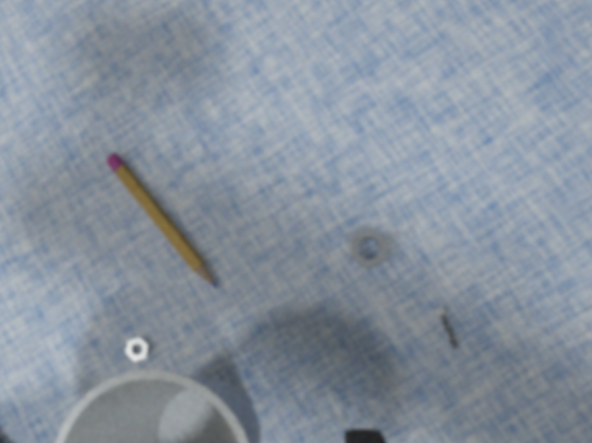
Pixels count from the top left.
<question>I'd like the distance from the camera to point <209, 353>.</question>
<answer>About 32.7 centimetres.</answer>
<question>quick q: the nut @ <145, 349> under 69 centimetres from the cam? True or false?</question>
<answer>True.</answer>
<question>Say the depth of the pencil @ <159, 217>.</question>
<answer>About 33.0 centimetres.</answer>
